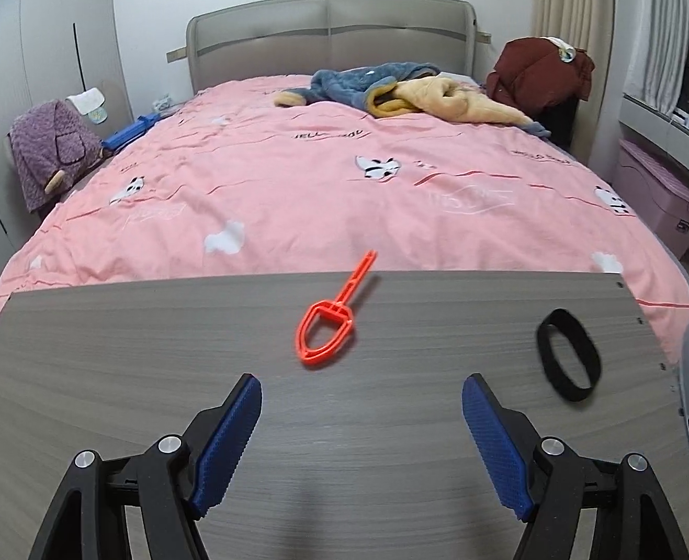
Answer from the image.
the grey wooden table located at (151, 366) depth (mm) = 199
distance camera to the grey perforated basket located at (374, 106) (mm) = no grey perforated basket visible
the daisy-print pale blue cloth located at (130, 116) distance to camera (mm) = no daisy-print pale blue cloth in view
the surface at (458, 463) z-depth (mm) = 146
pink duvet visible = yes
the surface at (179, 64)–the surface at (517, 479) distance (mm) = 2642
